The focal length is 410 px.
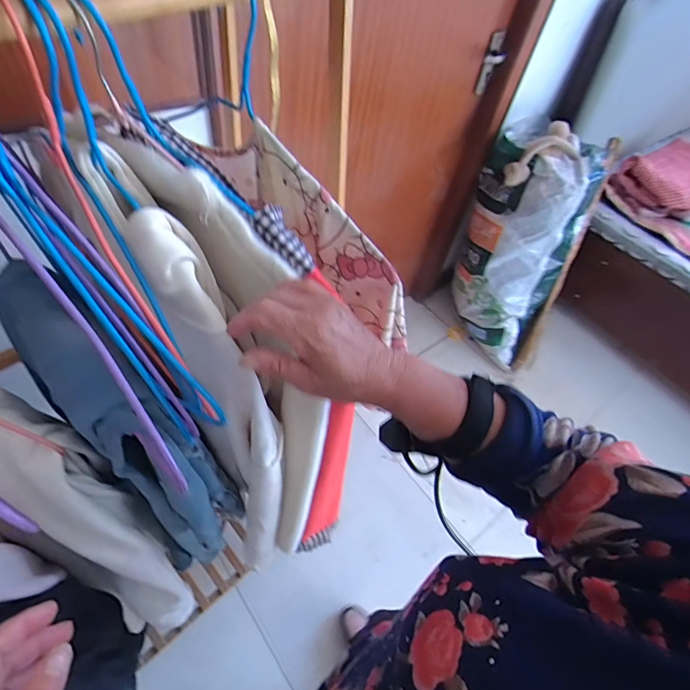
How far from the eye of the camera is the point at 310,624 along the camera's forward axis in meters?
1.08

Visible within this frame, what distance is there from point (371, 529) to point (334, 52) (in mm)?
1160

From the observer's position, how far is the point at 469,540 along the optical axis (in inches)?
47.22

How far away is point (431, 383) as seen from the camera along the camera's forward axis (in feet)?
1.01

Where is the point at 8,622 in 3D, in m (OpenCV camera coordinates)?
(-0.194, 0.161, 0.236)

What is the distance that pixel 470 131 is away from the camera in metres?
1.20

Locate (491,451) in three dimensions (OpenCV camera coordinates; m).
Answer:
(0.113, 0.082, 0.316)

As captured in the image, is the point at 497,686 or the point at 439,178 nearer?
the point at 497,686

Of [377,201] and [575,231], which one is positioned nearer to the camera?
[377,201]

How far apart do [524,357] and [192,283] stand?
5.222ft

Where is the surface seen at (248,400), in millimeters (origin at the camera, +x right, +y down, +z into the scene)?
(-86, 50, 365)

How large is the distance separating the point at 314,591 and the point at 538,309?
4.003ft

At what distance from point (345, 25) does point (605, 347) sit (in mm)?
1753

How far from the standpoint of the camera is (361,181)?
1.11 metres

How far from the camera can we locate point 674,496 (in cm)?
24.8

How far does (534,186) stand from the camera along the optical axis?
1.16 m

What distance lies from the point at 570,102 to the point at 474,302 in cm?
70.8

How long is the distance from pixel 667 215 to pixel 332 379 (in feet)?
6.66

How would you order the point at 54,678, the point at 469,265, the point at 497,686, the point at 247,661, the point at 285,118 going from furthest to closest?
the point at 469,265
the point at 247,661
the point at 285,118
the point at 54,678
the point at 497,686

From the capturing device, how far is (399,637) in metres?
0.27

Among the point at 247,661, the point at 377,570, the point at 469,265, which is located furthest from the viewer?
the point at 469,265

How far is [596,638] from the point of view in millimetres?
202

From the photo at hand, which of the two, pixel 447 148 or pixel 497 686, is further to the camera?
pixel 447 148
